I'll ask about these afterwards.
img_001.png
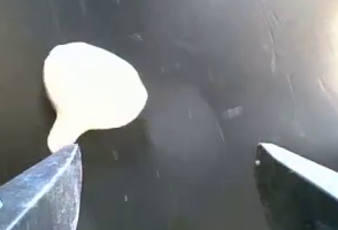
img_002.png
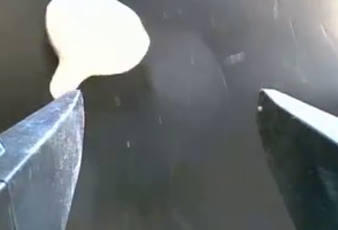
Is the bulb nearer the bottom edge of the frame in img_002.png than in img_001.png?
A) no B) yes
A)
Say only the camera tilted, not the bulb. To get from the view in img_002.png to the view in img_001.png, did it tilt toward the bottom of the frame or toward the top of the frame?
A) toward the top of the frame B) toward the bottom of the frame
A)
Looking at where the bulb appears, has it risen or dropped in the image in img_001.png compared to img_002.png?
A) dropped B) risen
A)
